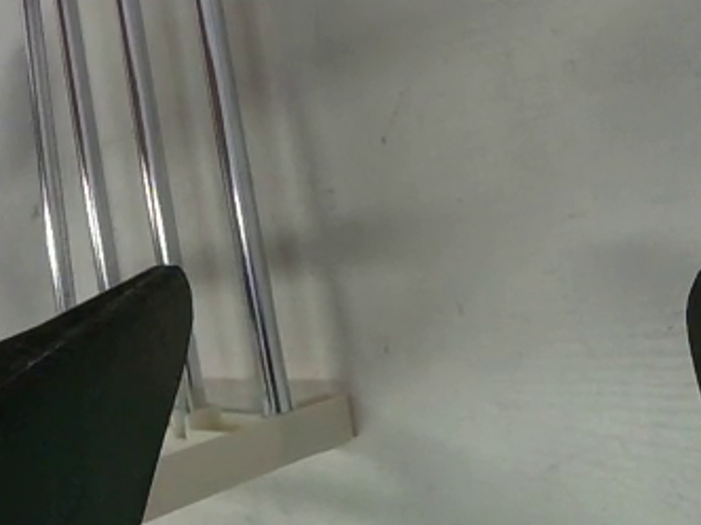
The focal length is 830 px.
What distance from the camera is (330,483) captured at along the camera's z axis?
31.3 cm

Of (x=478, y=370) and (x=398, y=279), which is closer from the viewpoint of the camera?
(x=478, y=370)

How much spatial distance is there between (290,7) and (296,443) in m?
0.15

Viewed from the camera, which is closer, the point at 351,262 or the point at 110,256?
the point at 351,262

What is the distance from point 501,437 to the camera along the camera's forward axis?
24.3 centimetres

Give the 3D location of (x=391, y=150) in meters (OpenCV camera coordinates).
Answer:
(0.013, -0.035, 0.260)

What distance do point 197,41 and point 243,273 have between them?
111 millimetres

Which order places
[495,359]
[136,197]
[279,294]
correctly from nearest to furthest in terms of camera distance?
1. [495,359]
2. [279,294]
3. [136,197]

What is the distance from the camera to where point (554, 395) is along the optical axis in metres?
0.23

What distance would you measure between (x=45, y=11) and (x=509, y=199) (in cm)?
32.2

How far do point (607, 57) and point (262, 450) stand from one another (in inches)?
6.38

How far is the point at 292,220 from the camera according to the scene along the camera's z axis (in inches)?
12.04

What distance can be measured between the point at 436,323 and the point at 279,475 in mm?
117

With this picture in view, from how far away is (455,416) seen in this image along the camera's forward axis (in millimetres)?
257

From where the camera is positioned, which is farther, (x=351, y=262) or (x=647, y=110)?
(x=351, y=262)

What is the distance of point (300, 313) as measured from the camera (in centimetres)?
31.1

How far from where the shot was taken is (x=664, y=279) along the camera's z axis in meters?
0.19

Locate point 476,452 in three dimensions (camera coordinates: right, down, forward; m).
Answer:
(0.038, 0.056, 0.252)

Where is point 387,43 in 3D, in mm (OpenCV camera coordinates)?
(12, -68, 253)

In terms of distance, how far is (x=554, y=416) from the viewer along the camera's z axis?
226 millimetres

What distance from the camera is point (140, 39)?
1.082 feet

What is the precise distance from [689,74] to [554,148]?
0.04 metres

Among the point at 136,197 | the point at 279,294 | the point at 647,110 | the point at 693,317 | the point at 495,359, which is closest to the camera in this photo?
the point at 693,317
